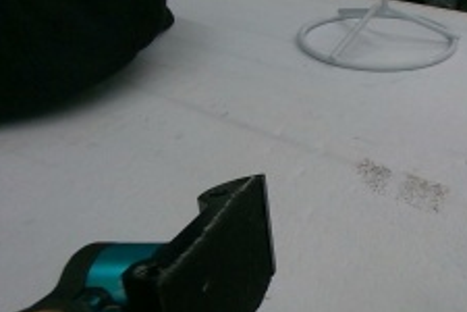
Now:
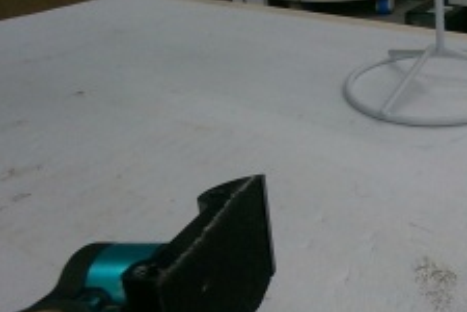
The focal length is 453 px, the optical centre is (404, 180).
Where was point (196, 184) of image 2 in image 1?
[166, 108]
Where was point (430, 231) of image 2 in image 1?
[371, 143]
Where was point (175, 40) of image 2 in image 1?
out of view
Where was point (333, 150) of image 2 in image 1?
[288, 86]
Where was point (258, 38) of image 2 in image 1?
out of view
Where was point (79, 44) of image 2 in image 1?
out of view
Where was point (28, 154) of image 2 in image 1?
out of view
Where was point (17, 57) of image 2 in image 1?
out of view
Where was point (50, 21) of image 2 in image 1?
out of view
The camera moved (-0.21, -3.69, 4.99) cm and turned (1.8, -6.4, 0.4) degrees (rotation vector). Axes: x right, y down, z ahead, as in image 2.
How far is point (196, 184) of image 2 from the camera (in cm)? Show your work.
Same point in image 1: (166, 108)
Lens distortion: small
Without the rotation = (166, 108) rotated by (-1.8, 6.4, -0.4) degrees = (228, 127)
Parallax in y = 127 - 184 = -57 px
Pixels from centre = 127 - 180 = -53 px
Depth = (focal length · move down - pixels from centre · move ahead) / parallax = (453 · (-3.69) - (-53) · 4.99) / (-57) = (-1671.57 - (-264.47)) / (-57) = -1407.1 / (-57) = 24.7 cm
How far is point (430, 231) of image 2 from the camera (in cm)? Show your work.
Same point in image 1: (371, 143)
Lens distortion: small
Without the rotation = (371, 143) rotated by (-1.8, 6.4, -0.4) degrees = (421, 157)
Parallax in y = 157 - 231 = -74 px
Pixels from centre = 157 - 180 = -23 px
Depth = (focal length · move down - pixels from centre · move ahead) / parallax = (453 · (-3.69) - (-23) · 4.99) / (-74) = (-1671.57 - (-114.77)) / (-74) = -1556.8 / (-74) = 21.0 cm
